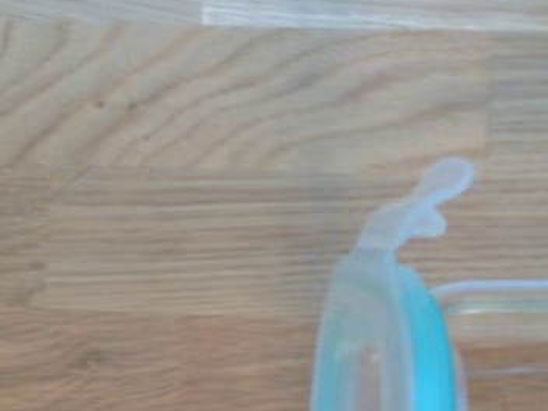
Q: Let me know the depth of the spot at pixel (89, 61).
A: Approximately 13.0 in.
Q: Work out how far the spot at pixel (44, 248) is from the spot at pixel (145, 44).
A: Approximately 3.2 in.
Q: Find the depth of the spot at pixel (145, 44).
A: Approximately 13.0 in.
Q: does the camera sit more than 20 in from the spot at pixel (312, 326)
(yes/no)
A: No.
